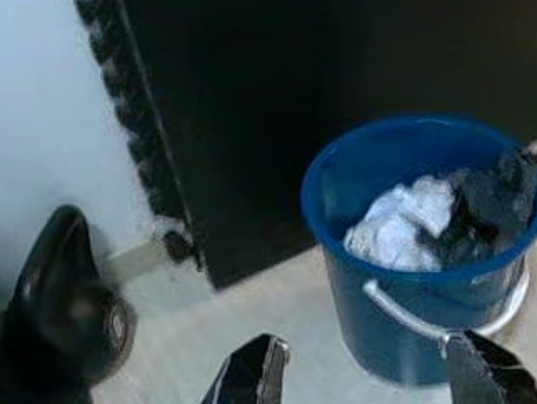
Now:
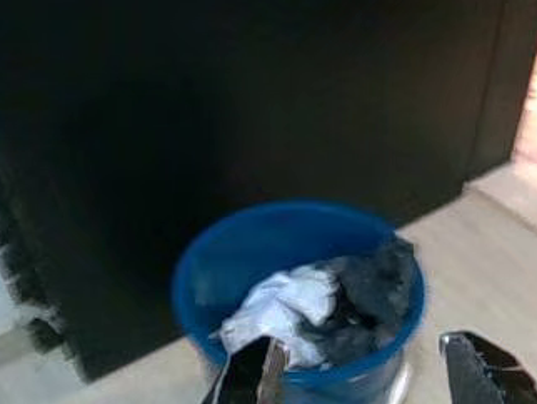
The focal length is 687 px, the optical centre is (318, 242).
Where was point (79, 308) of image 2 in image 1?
[208, 222]
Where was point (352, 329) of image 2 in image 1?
[471, 241]
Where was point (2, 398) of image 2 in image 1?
[143, 302]
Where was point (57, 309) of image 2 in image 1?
[189, 223]
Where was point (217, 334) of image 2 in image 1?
[341, 244]
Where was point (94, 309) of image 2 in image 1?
[224, 220]
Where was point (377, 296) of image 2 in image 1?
[498, 206]
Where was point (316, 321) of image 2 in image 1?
[435, 232]
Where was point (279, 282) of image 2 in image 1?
[398, 196]
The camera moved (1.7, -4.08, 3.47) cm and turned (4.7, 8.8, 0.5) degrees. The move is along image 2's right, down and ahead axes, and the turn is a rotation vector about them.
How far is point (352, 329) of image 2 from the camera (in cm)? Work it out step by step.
Same point in image 1: (471, 241)
Lens distortion: small
Without the rotation = (471, 241) rotated by (-4.7, -8.8, -0.5) degrees = (364, 296)
Parallax in y = 296 - 329 = -33 px
Pixels from centre = 296 - 242 = 54 px
Depth = (focal length × move down - pixels from centre × move ahead) / parallax = (687 × (-4.08) - 54 × 3.47) / (-33) = (-2802.96 - 187.38) / (-33) = -2990.34 / (-33) = 90.6 cm
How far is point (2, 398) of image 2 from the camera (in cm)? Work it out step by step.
Same point in image 1: (143, 302)
Lens distortion: small
Without the rotation = (143, 302) rotated by (-4.7, -8.8, -0.5) degrees = (23, 366)
Parallax in y = 366 - 398 = -32 px
Pixels from centre = 366 - 242 = 124 px
Depth = (focal length × move down - pixels from centre × move ahead) / parallax = (687 × (-4.08) - 124 × 3.47) / (-32) = (-2802.96 - 430.28) / (-32) = -3233.24 / (-32) = 101.0 cm
